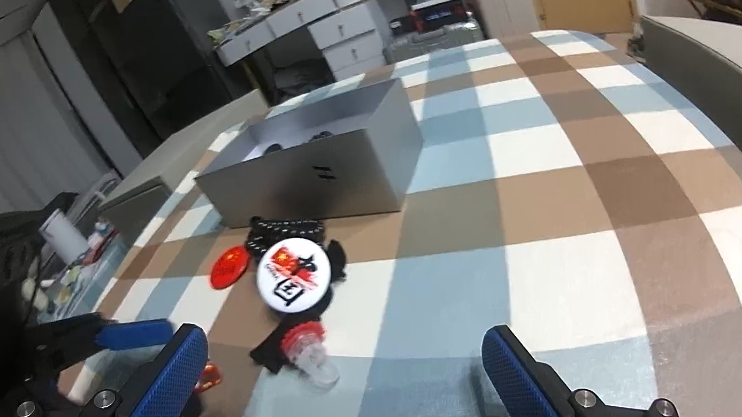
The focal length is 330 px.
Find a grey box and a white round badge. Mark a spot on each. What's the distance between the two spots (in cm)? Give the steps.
Grey box: at (359, 170), depth ≈ 20.8 cm
White round badge: at (294, 273), depth ≈ 17.9 cm
Gap in the image plane ≈ 7.2 cm
Depth gap = 20.8 - 17.9 = 2.9 cm
Distance = √(gap in the image plane² + depth gap²) = √(7.2² + 2.9²) = 7.8 cm
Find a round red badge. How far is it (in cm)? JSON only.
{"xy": [231, 264], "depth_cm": 25.2}
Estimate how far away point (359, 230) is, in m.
0.226
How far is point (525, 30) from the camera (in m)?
1.213
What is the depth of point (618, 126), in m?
0.183
